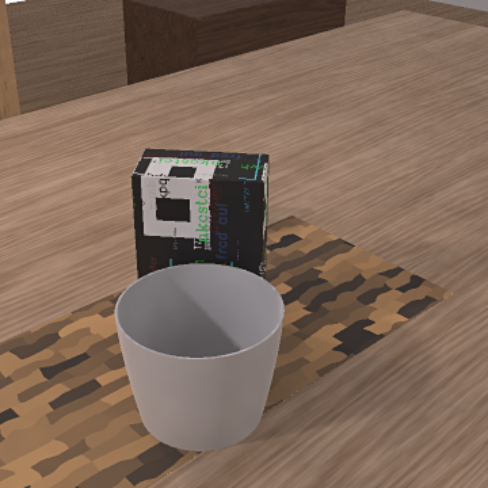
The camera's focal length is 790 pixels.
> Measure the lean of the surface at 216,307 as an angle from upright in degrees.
8°
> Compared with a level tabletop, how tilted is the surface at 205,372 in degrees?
85°
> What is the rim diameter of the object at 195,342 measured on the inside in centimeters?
12.6 centimetres
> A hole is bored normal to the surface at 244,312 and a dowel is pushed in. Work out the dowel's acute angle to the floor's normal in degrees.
82°
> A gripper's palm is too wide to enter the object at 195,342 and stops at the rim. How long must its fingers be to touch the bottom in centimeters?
9.6 centimetres
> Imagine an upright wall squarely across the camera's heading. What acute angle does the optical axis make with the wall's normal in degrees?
30°
